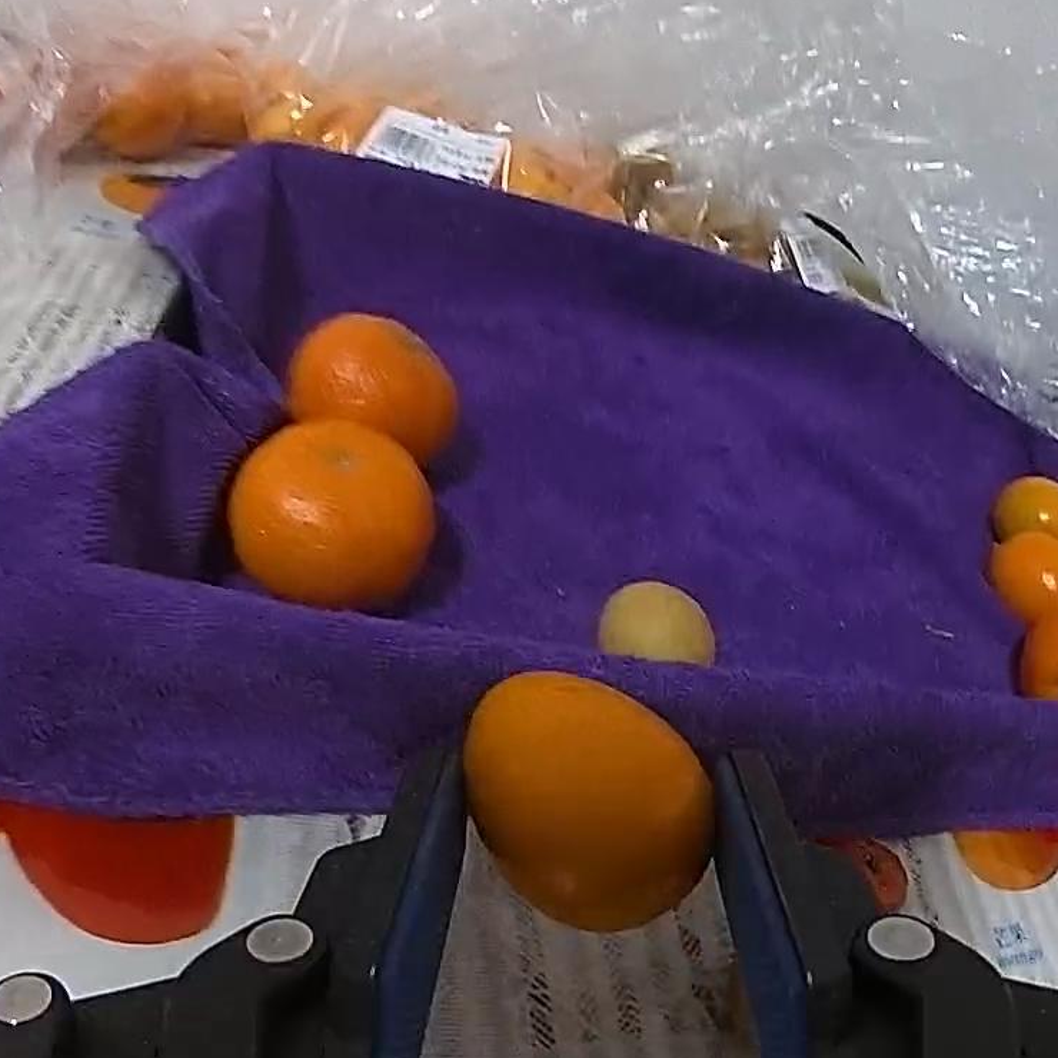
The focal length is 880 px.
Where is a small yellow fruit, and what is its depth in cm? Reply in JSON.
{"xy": [655, 624], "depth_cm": 17.8}
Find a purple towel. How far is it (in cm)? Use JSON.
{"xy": [602, 416], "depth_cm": 26.7}
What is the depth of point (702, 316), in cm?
32.2
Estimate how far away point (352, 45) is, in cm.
32.8
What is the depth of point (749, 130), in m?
0.375
